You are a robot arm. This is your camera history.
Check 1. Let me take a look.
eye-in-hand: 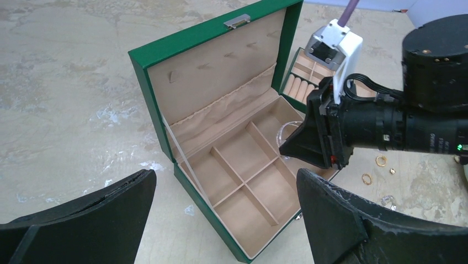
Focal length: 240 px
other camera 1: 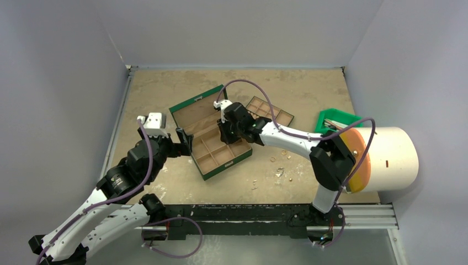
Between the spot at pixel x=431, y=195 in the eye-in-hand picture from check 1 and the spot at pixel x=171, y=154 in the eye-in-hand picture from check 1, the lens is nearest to the spot at pixel x=171, y=154 in the eye-in-hand picture from check 1.
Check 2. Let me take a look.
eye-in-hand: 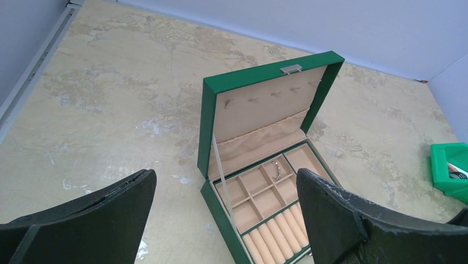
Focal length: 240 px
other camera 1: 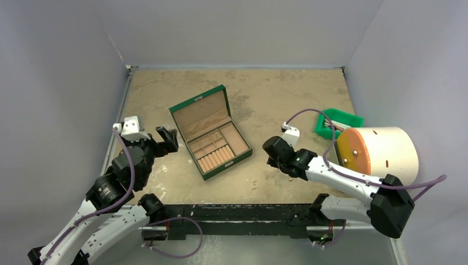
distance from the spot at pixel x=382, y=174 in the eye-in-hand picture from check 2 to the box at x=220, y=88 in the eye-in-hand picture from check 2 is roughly 49.7 centimeters
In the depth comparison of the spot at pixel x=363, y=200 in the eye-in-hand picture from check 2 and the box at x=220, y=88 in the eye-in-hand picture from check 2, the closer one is the spot at pixel x=363, y=200 in the eye-in-hand picture from check 2.
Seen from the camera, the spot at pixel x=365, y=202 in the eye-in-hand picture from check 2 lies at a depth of 9.0 centimeters.
